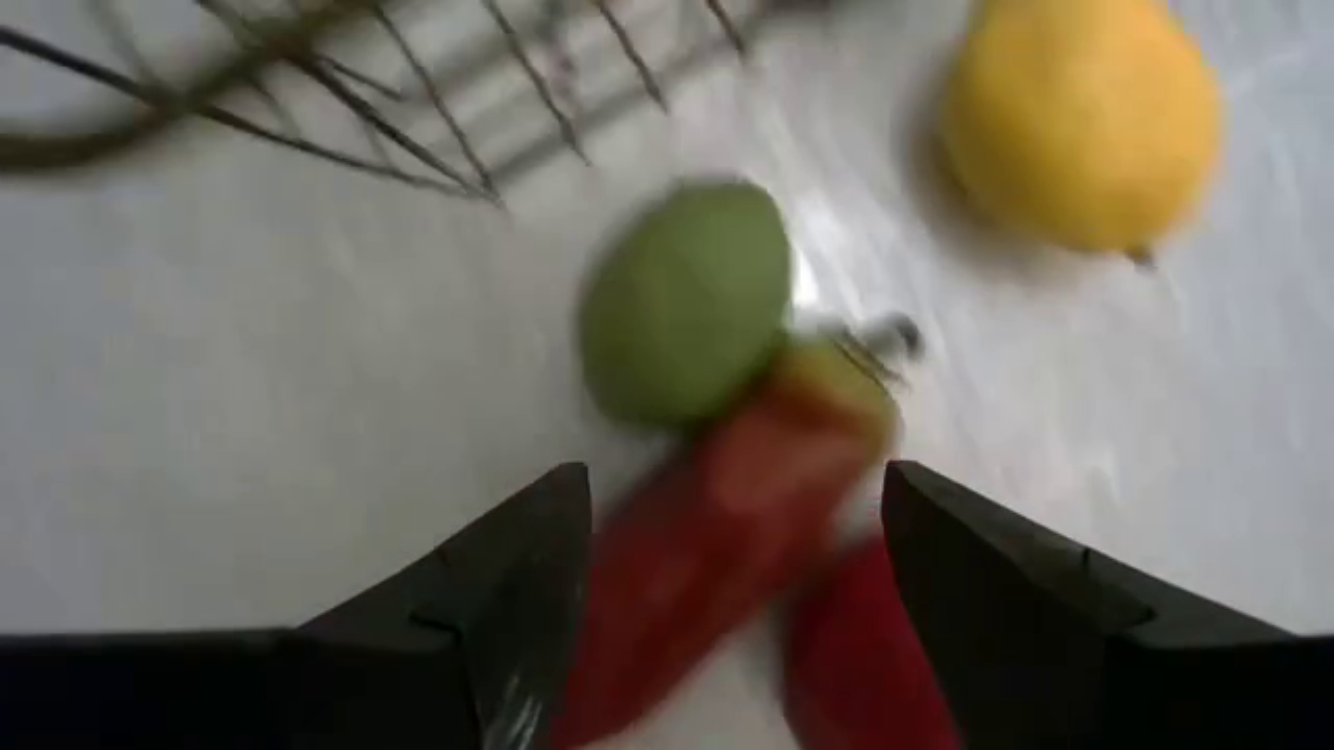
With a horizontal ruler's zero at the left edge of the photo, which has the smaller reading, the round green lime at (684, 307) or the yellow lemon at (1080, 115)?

the round green lime

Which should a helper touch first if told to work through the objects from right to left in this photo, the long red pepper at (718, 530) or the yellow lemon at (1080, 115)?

the yellow lemon

